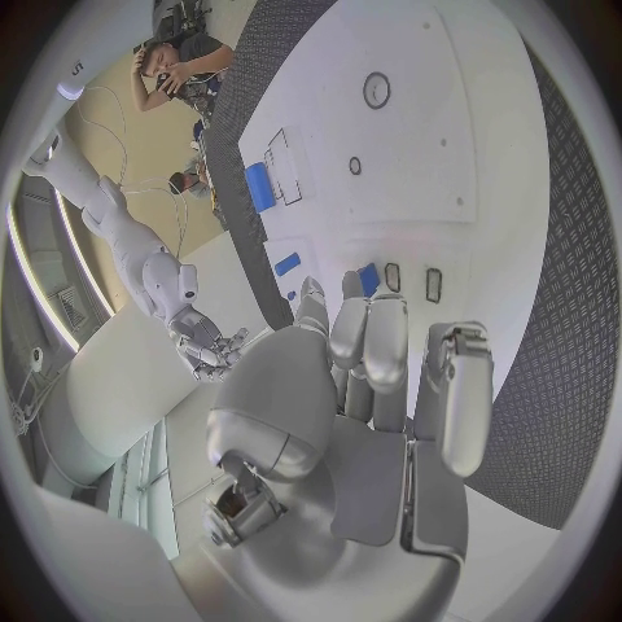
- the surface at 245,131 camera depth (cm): 21.9
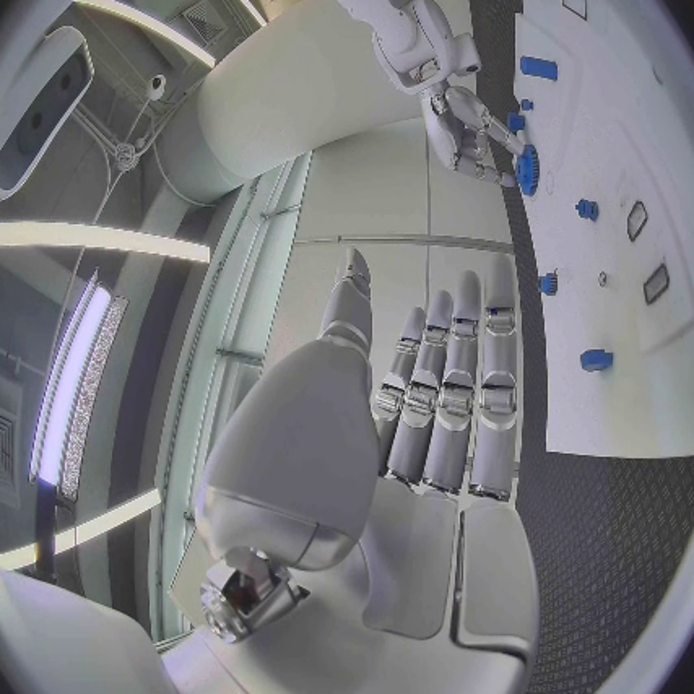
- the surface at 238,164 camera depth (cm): 132.7
